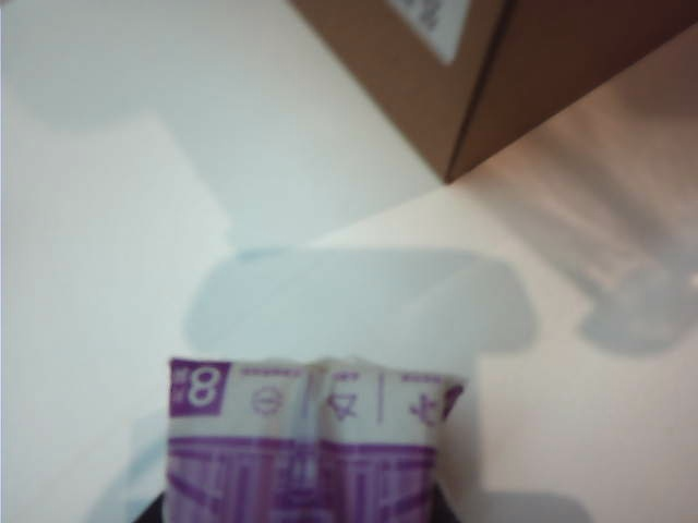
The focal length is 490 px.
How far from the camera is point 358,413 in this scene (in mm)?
73

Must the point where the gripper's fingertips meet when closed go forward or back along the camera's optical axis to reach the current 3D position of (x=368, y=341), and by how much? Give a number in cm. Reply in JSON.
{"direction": "forward", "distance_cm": 2.4}

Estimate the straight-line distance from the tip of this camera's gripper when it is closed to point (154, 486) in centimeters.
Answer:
3.8

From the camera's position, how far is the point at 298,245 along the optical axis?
127mm

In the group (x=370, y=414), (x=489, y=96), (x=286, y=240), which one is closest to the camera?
(x=370, y=414)

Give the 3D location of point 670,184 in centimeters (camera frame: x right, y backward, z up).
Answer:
(8.5, -13.5, 2.1)

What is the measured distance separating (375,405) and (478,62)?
0.218 ft

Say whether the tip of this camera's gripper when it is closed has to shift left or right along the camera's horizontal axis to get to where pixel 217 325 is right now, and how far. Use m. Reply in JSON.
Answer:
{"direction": "left", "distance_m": 0.025}

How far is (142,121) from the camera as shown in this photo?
140 millimetres

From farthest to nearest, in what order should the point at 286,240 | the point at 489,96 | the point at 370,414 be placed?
the point at 286,240
the point at 489,96
the point at 370,414

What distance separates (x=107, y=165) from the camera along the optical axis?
13.5 cm

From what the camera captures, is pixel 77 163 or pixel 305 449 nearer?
pixel 305 449

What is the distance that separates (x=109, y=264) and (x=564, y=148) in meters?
0.125

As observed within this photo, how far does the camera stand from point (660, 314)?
12.2 cm

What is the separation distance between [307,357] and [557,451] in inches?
2.35

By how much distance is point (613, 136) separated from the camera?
141 mm

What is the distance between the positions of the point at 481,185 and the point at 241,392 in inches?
3.49

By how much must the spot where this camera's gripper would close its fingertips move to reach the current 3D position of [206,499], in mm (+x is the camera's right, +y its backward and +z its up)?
(-12, 25, 4)

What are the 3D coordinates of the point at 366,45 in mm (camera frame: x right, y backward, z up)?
(2, -127, 56)

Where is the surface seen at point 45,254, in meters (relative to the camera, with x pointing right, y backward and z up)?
(-0.079, -0.125, 0.002)

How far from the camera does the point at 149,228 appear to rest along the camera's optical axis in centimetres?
12.8

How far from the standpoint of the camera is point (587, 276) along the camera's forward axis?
0.125 meters

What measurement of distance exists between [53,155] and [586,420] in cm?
15.1

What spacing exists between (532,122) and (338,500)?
11.0cm

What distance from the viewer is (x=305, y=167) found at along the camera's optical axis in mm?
136

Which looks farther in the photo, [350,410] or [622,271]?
[622,271]
